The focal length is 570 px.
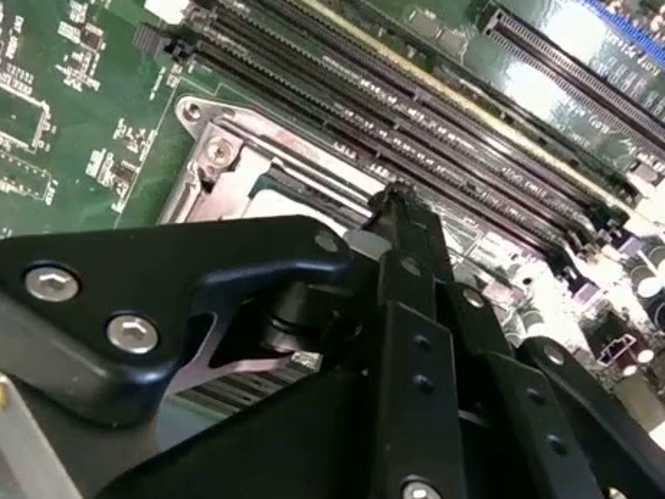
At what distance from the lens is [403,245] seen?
5.21 inches

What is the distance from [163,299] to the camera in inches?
3.27

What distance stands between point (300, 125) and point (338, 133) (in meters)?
0.012

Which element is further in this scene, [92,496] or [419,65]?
[419,65]

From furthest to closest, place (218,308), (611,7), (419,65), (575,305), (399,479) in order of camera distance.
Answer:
(575,305) > (419,65) > (611,7) > (218,308) > (399,479)

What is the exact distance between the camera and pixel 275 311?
0.110 m

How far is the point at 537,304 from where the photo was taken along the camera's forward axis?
208 millimetres

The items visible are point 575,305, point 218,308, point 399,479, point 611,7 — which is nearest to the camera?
point 399,479

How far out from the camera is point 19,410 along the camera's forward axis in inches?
2.89

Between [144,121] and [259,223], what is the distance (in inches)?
3.42

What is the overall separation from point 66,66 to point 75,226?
55 mm

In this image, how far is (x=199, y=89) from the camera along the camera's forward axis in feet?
0.567

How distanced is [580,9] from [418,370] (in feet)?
0.406

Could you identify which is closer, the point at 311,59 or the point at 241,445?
the point at 241,445

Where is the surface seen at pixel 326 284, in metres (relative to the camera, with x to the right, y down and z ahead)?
(-0.001, 0.007, 0.112)

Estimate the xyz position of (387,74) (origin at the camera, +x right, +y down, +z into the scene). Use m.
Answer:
(0.016, -0.050, 0.164)

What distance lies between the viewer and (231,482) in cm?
6.5

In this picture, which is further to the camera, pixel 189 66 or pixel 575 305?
pixel 575 305

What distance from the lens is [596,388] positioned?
112 millimetres

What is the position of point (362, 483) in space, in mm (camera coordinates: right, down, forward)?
(4, 28, 67)

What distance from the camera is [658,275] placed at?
0.191 meters

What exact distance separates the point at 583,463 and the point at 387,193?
0.094 metres
